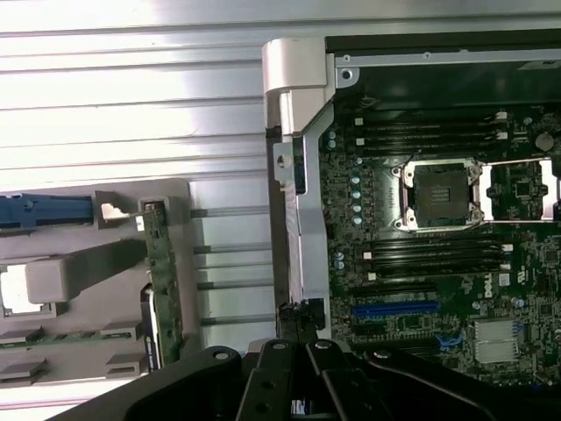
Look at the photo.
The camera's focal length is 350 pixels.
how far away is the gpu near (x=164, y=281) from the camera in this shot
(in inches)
12.4 inches.
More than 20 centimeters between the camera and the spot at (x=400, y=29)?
Yes
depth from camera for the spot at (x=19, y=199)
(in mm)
Maybe 233 millimeters.
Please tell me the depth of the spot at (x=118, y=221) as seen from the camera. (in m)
That's 0.361 meters.
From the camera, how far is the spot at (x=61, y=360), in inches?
The depth is 14.5 inches.
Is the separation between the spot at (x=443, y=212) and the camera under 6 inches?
No
